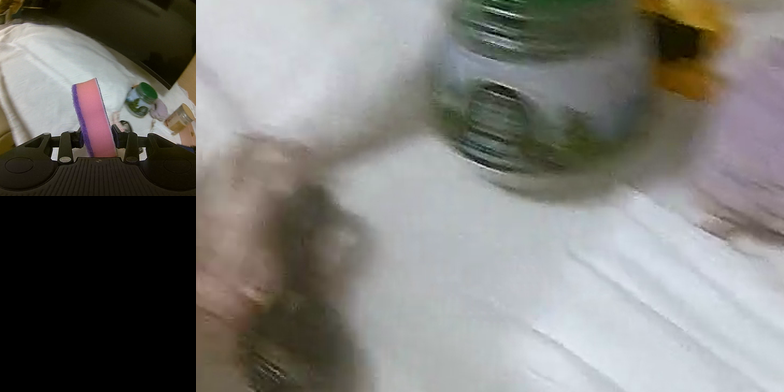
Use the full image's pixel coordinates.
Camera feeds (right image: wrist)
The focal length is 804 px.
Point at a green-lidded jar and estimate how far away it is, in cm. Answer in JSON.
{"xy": [541, 58], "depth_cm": 26.9}
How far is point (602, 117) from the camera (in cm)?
28.5
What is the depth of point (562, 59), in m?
0.269
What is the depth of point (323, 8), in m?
0.349
